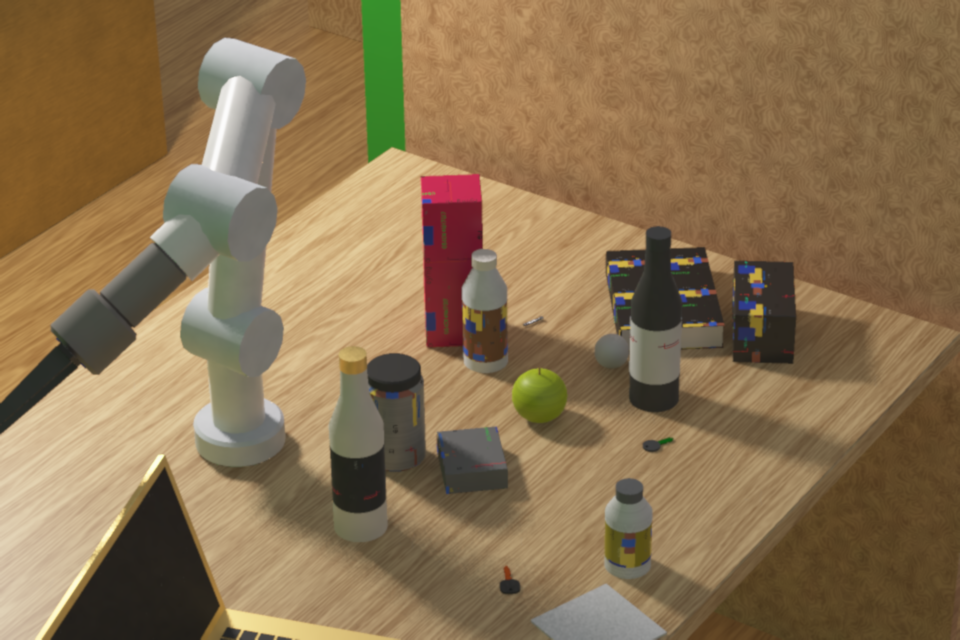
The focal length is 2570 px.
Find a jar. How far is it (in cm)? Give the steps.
Location: (399, 408)
Edge pixels: (392, 353), (406, 469)
Span in the image = √((406 - 392)² + (469 - 353)²) = 117 px
Physical span ≈ 13.6 cm
Distance = focal length · physical span / span in the image = 2570 · 13.6 / 117 = 298.7 cm
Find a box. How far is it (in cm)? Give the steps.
Location: (472, 460)
Edge pixels: (440, 463), (504, 457)
Span in the image = √((504 - 440)² + (463 - 457)²) = 64 px
Physical span ≈ 7.3 cm
Distance = focal length · physical span / span in the image = 2570 · 7.3 / 64 = 293.1 cm
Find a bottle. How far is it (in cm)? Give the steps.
Location: (628, 531)
Edge pixels: (628, 478), (628, 578)
Span in the image = 578 - 478 = 100 px
Physical span ≈ 11.4 cm
Distance = focal length · physical span / span in the image = 2570 · 11.4 / 100 = 293.0 cm
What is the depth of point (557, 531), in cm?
286.2
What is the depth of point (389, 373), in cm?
290.7
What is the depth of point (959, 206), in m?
3.17
